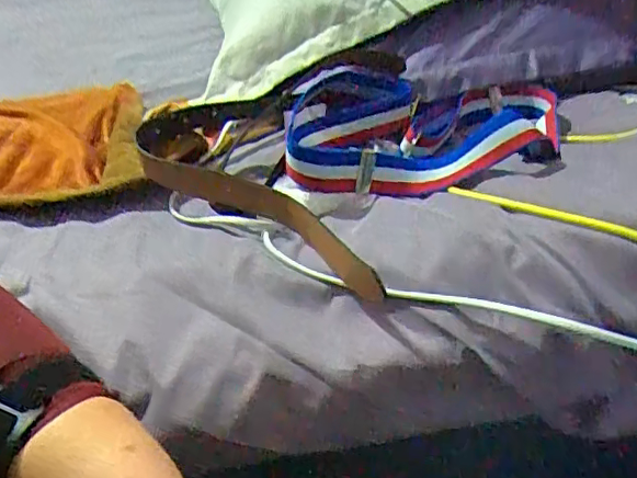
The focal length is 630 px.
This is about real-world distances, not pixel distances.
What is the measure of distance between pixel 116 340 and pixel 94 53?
88.5 centimetres

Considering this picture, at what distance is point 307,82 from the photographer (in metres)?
0.578

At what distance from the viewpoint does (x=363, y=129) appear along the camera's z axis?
0.503m

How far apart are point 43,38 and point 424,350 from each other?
1046mm

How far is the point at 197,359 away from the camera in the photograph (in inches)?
14.07

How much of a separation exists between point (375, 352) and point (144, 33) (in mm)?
910

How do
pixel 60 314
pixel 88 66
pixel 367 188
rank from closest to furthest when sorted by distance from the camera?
pixel 60 314 → pixel 367 188 → pixel 88 66

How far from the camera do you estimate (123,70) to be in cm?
106.4

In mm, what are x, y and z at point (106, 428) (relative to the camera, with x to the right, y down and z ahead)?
(-94, 84, 279)

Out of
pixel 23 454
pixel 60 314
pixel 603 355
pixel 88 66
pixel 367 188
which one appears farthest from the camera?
pixel 88 66

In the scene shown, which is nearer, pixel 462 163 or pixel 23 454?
pixel 23 454

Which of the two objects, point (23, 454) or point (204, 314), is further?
point (204, 314)

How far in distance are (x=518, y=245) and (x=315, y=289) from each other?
124 millimetres

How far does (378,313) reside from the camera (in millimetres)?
361

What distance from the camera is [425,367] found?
13.90 inches

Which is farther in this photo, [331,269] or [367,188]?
[367,188]

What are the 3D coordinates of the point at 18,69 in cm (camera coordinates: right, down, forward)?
(-54.4, -30.7, 113.5)

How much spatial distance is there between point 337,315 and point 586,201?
219mm

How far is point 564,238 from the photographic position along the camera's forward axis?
371 millimetres

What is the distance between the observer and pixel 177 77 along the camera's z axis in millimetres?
963

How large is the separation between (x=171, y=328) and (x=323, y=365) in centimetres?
9.2

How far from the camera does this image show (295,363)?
35.4 cm

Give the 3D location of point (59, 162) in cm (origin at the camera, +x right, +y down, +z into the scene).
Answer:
(-20.9, -6.1, 50.6)
